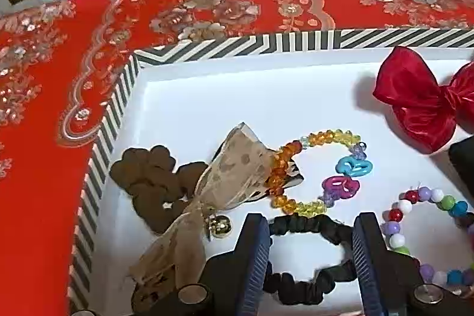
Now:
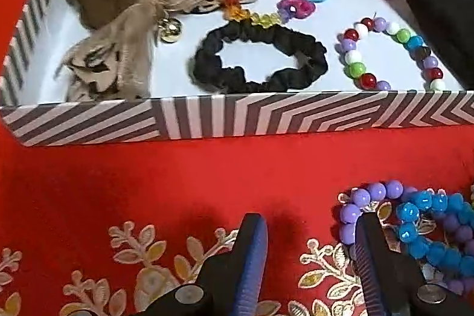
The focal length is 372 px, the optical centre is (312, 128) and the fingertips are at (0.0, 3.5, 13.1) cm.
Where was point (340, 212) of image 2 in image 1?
out of view
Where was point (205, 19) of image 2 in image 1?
[253, 209]
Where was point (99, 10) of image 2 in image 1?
[150, 208]
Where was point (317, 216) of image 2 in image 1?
out of view
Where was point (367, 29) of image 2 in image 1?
[411, 203]
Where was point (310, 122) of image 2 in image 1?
out of view
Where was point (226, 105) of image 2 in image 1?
out of view
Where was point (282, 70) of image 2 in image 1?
[328, 268]
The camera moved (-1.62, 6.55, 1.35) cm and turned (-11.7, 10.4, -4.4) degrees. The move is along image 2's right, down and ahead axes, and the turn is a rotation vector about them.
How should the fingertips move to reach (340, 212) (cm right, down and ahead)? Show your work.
In image 1: out of view, so can't triangulate
Estimated depth ≈ 16.5 cm
Right of the camera = (x - centre x) · depth / focal length = (340 - 312) · 16.5 / 372 = 1.2 cm
Down from the camera = (y - centre y) · depth / focal length = (212 - 128) · 16.5 / 372 = 3.7 cm
Offset = (right, down, depth) - fingertips = (1.2, 3.7, 16.5) - (0.0, 3.5, 13.1) = (1.2, 0.2, 3.4) cm
Between the fingers? no
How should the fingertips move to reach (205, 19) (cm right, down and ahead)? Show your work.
In image 1: (253, 209)
Lens distortion: too large to triangulate
Estimated depth ≈ 21.3 cm
Right of the camera ≈ -6.5 cm
Down from the camera ≈ -6.6 cm
Offset = (right, down, depth) - fingertips = (-6.5, -6.6, 21.3) - (0.0, 3.5, 13.1) = (-6.5, -10.1, 8.2) cm
Between the fingers? no
